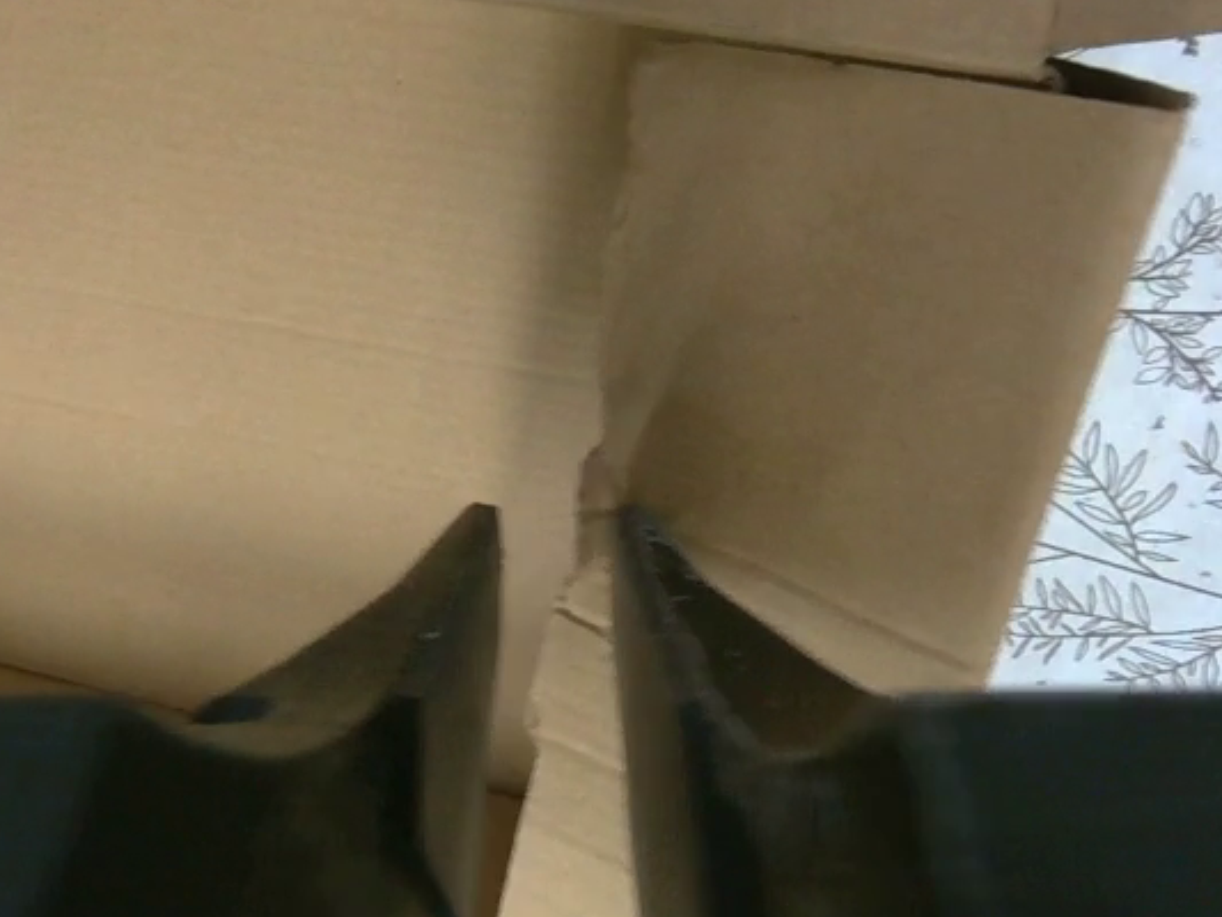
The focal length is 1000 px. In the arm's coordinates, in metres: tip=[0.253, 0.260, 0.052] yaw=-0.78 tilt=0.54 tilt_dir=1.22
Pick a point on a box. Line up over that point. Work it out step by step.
Box: pixel (202, 255)
Spot straight below the gripper: (609, 420)
Gap right in the image ~ -0.078 m
Gap up in the image ~ 0.029 m
Image right, in the arm's axes = (cos(yaw), sin(yaw)) = (cos(-0.78), sin(-0.78)) = (0.711, -0.703)
Image up, in the arm's axes = (-sin(yaw), cos(yaw)) = (0.703, 0.711)
Move = gap right * image right + gap up * image up = -0.078 * (0.711, -0.703) + 0.029 * (0.703, 0.711) = (-0.035, 0.075) m
Goal = tip + move = (0.253, 0.260) + (-0.035, 0.075) = (0.218, 0.335) m
Length of the move = sqrt((-0.035)**2 + 0.075**2) = 0.083 m
Lined up already (within 0.02 m)? 0.083 >= 0.02, so no
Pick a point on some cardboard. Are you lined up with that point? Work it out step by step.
Cardboard: pixel (844, 191)
Spot straight below the gripper: (609, 420)
Gap right in the image ~ 0.036 m
Gap up in the image ~ 0.054 m
Image right, in the arm's axes = (cos(yaw), sin(yaw)) = (cos(-0.78), sin(-0.78)) = (0.711, -0.703)
Image up, in the arm's axes = (-sin(yaw), cos(yaw)) = (0.703, 0.711)
Move = gap right * image right + gap up * image up = 0.036 * (0.711, -0.703) + 0.054 * (0.703, 0.711) = (0.064, 0.013) m
Goal = tip + move = (0.253, 0.260) + (0.064, 0.013) = (0.317, 0.273) m
Length of the move = sqrt(0.064**2 + 0.013**2) = 0.065 m
Lined up (within 0.02 m)? 0.065 >= 0.02, so no
